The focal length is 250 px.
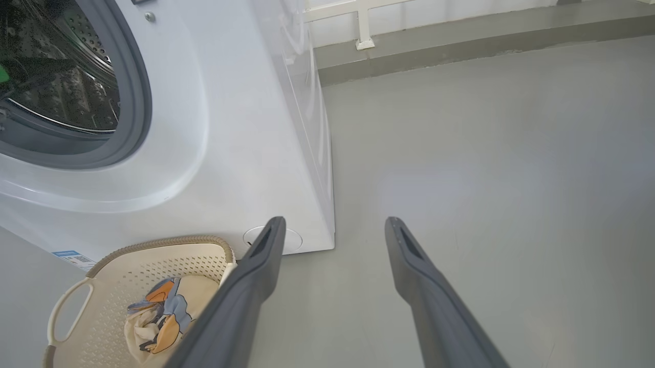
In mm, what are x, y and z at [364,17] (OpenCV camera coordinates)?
(129, -598, 887)

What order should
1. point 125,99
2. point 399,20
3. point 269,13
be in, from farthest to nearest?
point 399,20 > point 125,99 > point 269,13

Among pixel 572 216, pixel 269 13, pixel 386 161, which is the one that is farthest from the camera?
pixel 386 161

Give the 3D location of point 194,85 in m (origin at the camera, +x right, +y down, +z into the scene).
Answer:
(-0.137, -0.102, 0.255)

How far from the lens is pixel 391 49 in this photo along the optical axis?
3.096 feet

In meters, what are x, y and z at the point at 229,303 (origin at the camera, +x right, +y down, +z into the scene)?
(-0.025, 0.030, 0.063)

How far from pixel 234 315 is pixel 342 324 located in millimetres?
401

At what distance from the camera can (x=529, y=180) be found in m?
0.522

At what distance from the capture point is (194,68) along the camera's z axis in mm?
241

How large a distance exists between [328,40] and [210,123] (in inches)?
35.59

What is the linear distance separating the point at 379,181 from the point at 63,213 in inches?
23.23

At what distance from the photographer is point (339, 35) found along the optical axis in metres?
0.991

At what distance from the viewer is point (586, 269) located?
1.258ft

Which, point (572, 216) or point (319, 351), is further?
point (572, 216)

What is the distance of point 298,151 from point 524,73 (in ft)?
2.973

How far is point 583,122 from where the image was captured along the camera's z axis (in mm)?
604

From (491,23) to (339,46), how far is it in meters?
0.585

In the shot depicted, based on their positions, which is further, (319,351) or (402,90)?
(402,90)

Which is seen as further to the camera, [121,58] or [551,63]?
[551,63]

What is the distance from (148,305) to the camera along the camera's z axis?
0.428 meters

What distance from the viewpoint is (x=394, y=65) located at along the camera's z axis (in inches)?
37.10

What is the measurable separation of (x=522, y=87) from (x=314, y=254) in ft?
2.627

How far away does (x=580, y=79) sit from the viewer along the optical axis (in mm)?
720
